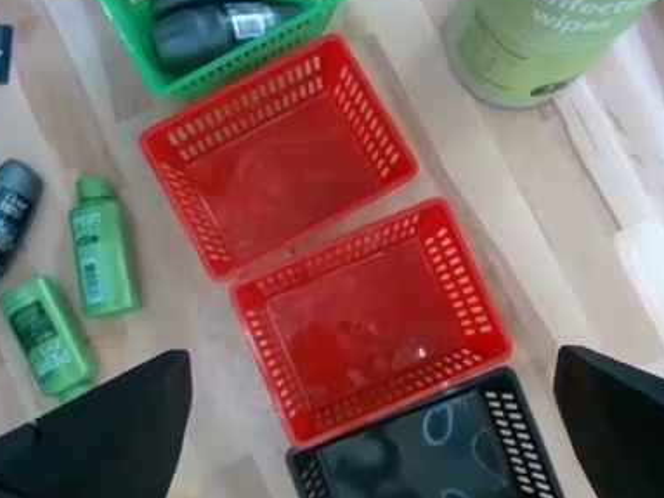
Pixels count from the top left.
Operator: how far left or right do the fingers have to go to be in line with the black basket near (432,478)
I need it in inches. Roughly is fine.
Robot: right by 2
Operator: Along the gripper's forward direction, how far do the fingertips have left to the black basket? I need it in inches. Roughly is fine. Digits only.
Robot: 9
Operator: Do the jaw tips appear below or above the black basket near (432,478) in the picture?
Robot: above
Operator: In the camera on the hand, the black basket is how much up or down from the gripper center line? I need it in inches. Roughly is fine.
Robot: down by 8
